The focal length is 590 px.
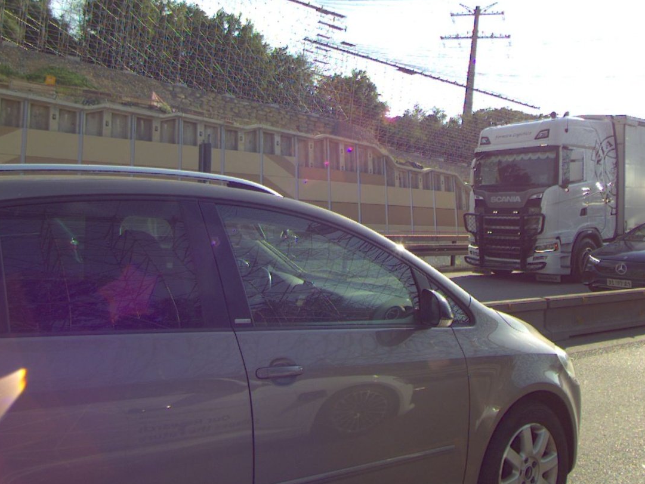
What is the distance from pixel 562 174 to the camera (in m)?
14.8

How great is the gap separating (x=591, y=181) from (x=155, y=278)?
1380cm

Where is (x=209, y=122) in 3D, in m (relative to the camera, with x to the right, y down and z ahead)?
(-12.06, -12.26, 60.86)

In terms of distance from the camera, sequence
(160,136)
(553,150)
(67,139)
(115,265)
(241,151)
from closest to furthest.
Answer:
(115,265) < (553,150) < (67,139) < (160,136) < (241,151)

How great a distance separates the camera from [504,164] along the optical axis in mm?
16310

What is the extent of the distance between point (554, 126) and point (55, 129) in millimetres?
46457

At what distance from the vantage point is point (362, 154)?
7581 cm

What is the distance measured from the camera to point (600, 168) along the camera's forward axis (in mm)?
15118

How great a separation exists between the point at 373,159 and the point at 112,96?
35106mm

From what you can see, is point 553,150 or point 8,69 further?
point 8,69

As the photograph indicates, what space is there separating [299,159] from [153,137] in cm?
1898

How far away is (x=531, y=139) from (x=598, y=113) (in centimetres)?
225

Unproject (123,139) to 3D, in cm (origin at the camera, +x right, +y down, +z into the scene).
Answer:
(-1901, -935, 5371)

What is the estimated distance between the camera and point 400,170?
8081 cm

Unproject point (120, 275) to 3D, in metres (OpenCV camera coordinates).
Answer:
(-1.14, 0.18, 3.20)

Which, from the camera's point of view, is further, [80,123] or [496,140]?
[80,123]

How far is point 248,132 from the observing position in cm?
6415

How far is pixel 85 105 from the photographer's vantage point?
2042 inches

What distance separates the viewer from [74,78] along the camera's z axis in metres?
63.4

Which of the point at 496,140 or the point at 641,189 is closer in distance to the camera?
the point at 496,140

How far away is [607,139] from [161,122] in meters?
48.8

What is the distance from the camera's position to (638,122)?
16.1 meters

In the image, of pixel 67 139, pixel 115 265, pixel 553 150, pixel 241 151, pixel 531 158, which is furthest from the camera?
pixel 241 151
